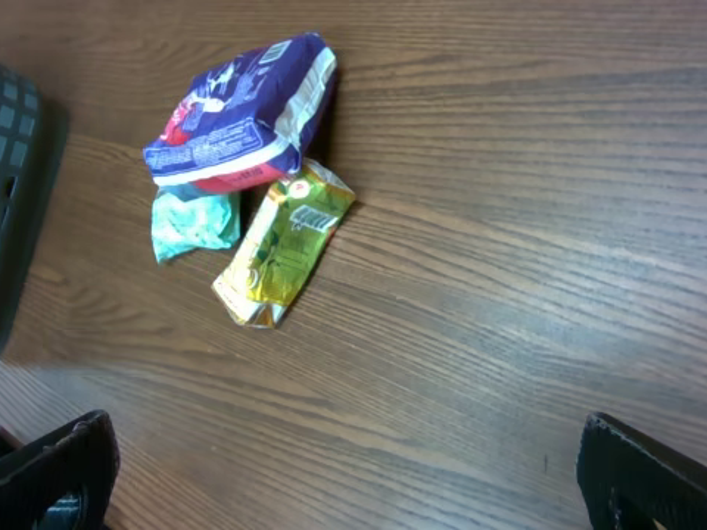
how far ahead of the gripper tips is the yellow-green packet at 258,284 along its axis
Use millimeters. Reply in plain English.
249 mm.

Check whether the yellow-green packet at 258,284 lies right of the TCP. Return a boolean.
false

